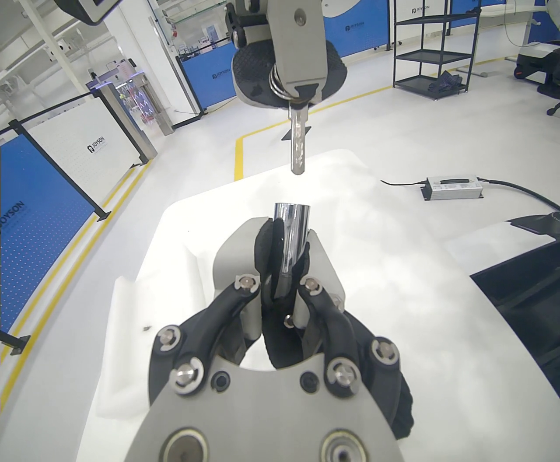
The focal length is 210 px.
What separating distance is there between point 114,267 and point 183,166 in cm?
167.3

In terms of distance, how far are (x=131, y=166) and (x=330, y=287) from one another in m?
4.217

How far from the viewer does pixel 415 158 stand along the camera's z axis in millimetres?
1508

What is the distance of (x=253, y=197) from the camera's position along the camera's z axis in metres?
0.571

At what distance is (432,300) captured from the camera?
0.273 m

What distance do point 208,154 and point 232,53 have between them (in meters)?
2.928

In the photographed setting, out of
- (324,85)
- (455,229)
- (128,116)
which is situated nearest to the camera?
(324,85)

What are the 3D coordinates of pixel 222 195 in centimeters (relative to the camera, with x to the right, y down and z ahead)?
(-13.5, -11.6, 62.5)

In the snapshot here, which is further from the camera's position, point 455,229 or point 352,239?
point 455,229

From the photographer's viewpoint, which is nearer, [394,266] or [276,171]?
[394,266]

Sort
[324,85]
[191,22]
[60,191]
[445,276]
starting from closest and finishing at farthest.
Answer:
1. [324,85]
2. [445,276]
3. [60,191]
4. [191,22]

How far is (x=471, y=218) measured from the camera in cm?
101.0

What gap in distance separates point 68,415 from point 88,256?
4.738ft

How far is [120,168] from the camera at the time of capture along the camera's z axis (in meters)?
2.993

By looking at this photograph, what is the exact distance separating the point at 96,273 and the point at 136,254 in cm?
39.0

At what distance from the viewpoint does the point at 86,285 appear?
1.622 meters

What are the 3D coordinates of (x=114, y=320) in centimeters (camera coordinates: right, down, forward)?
(-26.3, 14.7, 34.5)

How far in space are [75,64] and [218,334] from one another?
6265mm

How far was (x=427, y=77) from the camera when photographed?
7.722 ft

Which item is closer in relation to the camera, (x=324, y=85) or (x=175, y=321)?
(x=324, y=85)

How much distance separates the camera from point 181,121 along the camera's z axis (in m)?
4.665

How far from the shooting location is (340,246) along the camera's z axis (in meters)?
0.380

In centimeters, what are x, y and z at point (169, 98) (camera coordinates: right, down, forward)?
(-213.1, -292.1, 435.5)
